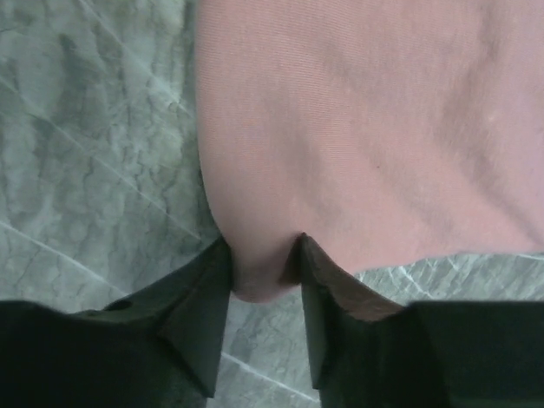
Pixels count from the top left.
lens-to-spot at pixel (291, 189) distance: 132 mm
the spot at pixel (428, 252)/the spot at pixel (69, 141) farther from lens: The spot at pixel (428, 252)
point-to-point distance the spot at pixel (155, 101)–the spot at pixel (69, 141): 32 mm
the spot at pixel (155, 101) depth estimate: 120 mm
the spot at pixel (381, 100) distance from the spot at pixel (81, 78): 103 mm
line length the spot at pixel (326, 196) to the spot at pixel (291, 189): 15 mm
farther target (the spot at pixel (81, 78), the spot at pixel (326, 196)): The spot at pixel (326, 196)
